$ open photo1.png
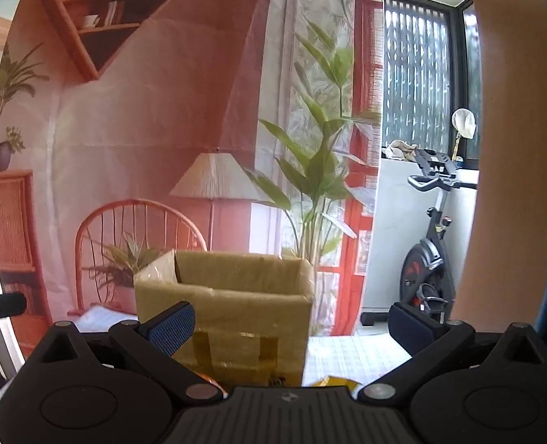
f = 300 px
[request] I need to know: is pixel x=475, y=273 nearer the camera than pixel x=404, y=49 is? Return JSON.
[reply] {"value": true}
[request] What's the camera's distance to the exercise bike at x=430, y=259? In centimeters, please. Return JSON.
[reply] {"value_cm": 138.6}
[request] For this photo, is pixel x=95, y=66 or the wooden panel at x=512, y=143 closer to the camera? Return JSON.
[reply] {"value": "wooden panel at x=512, y=143"}
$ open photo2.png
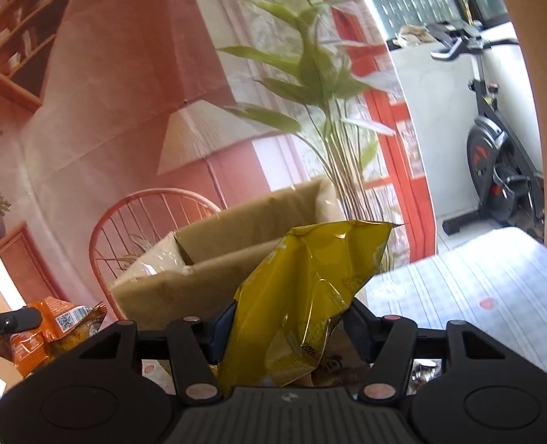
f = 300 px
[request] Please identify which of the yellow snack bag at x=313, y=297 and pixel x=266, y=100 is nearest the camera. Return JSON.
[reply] {"value": "yellow snack bag at x=313, y=297"}
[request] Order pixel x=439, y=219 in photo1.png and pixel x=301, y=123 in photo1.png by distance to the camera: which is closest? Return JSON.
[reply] {"value": "pixel x=301, y=123 in photo1.png"}
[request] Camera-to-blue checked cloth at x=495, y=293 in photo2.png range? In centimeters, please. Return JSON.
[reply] {"value_cm": 35.8}
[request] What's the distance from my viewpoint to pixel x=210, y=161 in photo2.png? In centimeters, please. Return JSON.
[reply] {"value_cm": 66.0}
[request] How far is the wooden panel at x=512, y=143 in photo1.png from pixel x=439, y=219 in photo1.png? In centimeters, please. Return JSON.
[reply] {"value_cm": 102.0}
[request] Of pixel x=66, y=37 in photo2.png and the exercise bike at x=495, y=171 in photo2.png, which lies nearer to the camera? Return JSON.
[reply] {"value": "pixel x=66, y=37 in photo2.png"}
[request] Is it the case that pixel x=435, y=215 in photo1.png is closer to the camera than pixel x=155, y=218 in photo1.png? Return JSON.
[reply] {"value": false}
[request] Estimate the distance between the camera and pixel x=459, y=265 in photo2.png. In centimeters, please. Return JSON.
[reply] {"value_cm": 46.3}
